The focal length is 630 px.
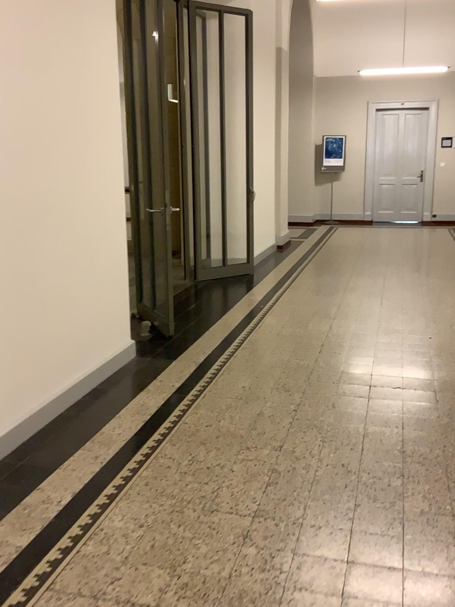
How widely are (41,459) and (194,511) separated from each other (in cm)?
89

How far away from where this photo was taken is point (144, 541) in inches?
97.7

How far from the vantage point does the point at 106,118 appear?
4.15 m

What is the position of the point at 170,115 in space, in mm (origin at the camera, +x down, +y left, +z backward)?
(-1471, 443, -4854)

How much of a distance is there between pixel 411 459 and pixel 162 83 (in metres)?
3.20

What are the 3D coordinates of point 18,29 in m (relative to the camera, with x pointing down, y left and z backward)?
(-1.37, 1.05, -3.10)

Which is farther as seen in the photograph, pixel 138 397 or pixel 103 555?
pixel 138 397

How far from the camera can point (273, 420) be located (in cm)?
354

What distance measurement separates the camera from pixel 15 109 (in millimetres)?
3123

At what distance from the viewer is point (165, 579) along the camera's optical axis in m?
2.26

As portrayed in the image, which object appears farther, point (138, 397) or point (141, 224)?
point (141, 224)

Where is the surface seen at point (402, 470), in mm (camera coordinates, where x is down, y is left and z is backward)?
(785, -825, -2975)

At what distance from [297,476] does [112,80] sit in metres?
2.85

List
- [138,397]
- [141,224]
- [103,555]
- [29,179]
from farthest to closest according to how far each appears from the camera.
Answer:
[141,224] > [138,397] > [29,179] > [103,555]

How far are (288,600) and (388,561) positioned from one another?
430 mm

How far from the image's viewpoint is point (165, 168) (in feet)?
15.9

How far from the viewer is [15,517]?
2645mm

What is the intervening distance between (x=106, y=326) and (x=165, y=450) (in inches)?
54.5

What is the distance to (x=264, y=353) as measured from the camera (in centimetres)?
462

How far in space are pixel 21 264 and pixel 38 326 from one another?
1.25 feet

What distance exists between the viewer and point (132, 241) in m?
4.58

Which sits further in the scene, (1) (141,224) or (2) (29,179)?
(1) (141,224)

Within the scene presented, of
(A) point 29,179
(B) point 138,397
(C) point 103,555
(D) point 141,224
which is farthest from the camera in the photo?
(D) point 141,224
